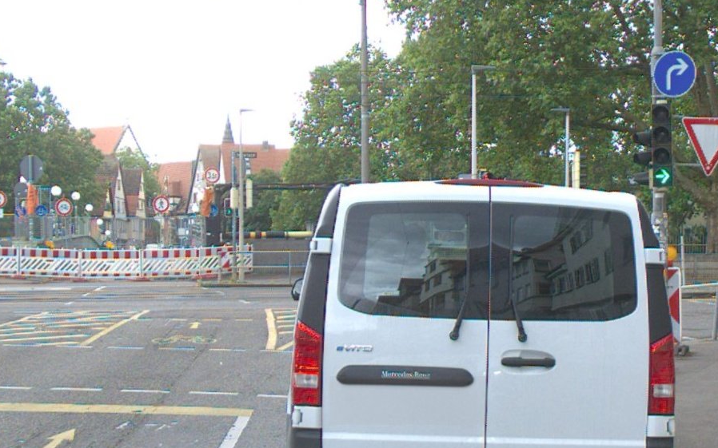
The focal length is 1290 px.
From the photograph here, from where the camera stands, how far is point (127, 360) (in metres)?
16.2

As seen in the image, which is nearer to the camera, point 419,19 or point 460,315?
point 460,315

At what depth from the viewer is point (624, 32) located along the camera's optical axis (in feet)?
149

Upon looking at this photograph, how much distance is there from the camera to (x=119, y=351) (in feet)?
57.6

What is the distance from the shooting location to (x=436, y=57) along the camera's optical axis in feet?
147

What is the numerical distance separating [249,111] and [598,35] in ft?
38.4

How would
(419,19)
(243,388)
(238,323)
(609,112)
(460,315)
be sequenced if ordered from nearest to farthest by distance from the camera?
(460,315), (243,388), (238,323), (419,19), (609,112)

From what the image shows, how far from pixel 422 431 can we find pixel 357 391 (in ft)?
1.12

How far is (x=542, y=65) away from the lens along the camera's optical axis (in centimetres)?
4128

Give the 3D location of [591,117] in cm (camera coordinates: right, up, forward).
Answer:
(884, 386, 4881)

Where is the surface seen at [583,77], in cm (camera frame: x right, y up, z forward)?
(746, 463, 4278)

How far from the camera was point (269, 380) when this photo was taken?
572 inches

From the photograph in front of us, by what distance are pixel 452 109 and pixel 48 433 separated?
38748 mm

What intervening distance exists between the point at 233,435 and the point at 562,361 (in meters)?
5.35

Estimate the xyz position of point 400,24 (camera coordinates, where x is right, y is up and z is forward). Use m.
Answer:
(1.47, 6.64, 45.29)

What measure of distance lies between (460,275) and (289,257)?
42.8 metres

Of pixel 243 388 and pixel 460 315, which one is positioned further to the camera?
pixel 243 388

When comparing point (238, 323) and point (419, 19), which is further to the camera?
point (419, 19)

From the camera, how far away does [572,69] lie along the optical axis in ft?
137

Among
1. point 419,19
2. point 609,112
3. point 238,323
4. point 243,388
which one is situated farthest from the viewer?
point 609,112

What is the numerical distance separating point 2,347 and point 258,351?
349cm

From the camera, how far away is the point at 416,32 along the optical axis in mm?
44599

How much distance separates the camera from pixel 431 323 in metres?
5.77
